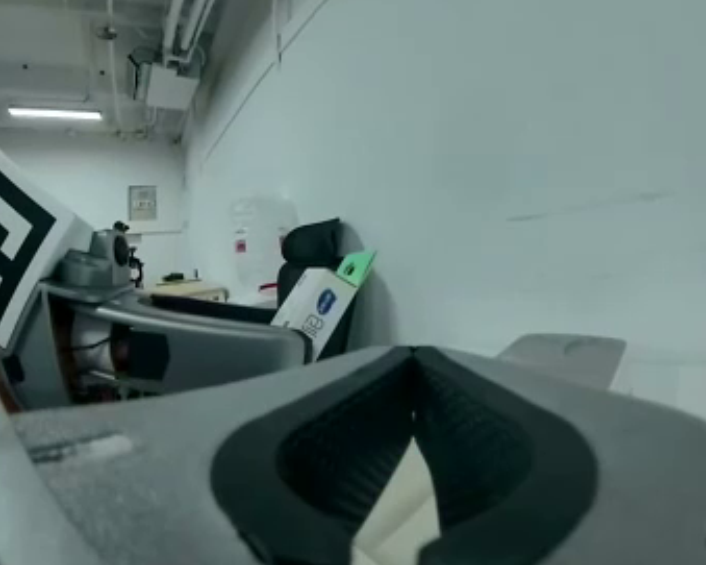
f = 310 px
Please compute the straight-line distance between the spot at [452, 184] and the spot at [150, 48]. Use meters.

~3.578 meters

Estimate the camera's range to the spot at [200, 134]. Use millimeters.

It's roughly 3522 millimeters from the lens.

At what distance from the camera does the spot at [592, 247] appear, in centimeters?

Looks like 49.7 centimeters.

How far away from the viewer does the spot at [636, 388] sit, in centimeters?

I'd say 40.1 centimeters.

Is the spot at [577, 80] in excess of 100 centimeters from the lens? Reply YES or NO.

NO

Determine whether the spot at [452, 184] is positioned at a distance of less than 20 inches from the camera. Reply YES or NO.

NO

